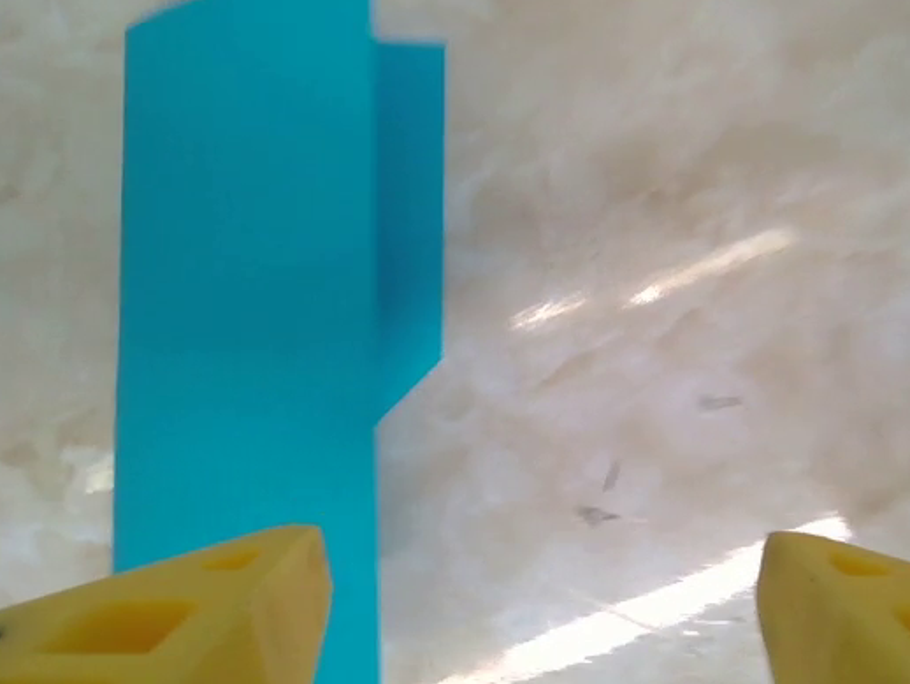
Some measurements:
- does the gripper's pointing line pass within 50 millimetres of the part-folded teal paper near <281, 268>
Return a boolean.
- False
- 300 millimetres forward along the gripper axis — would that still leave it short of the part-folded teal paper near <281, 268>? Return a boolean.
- False
